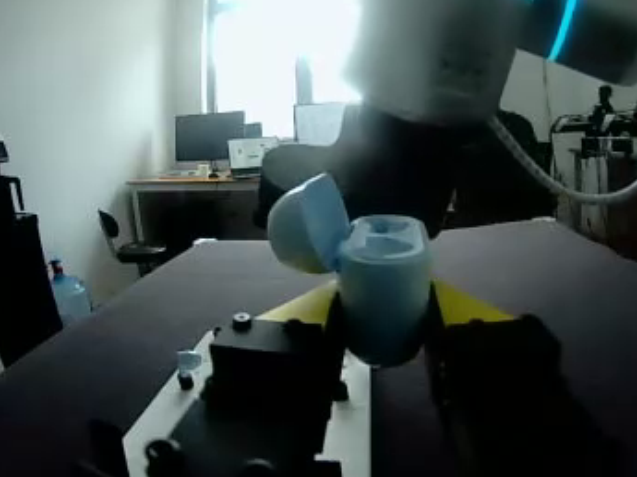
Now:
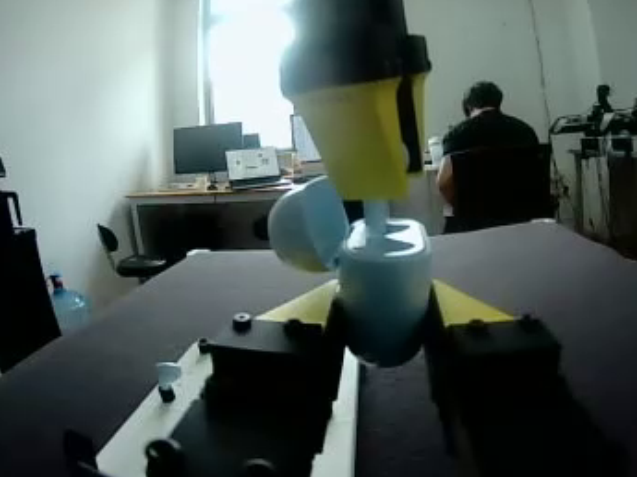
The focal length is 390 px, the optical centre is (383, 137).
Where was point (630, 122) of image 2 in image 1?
[631, 124]
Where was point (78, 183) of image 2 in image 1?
[80, 169]
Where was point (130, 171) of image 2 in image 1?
[131, 157]
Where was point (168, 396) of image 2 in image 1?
[187, 384]
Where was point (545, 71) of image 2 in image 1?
[548, 69]
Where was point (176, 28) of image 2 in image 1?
[181, 16]
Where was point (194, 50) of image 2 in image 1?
[199, 38]
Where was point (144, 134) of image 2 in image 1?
[147, 121]
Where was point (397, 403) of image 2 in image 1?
[409, 390]
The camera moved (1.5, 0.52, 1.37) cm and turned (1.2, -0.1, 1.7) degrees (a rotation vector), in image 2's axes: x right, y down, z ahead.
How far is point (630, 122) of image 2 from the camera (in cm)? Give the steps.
In image 1: (631, 124)
Lens distortion: too large to triangulate
Depth ≈ 161.7 cm
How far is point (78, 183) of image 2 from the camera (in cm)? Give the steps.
In image 1: (80, 169)
Lens distortion: too large to triangulate
Depth ≈ 169.8 cm
